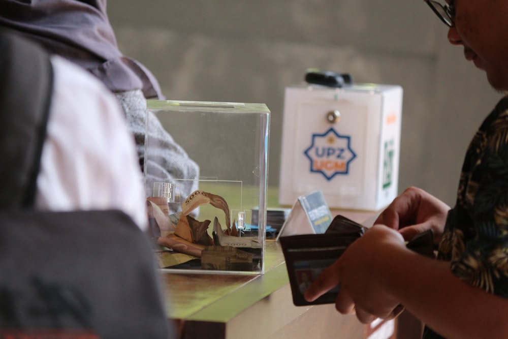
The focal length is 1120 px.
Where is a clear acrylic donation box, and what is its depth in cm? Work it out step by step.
Pixel: (211, 194)
Edges: (203, 101), (212, 272)
Size in the image = √((212 − 203)² + (272 − 101)²) = 171 px
Real size ≈ 28.0 cm
Distance from the camera = focal length × real size ÷ size in the image = 1120 × 28.0 ÷ 171 = 183.4 cm
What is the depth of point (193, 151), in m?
1.91
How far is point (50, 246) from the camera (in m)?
1.09
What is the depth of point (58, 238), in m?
1.10
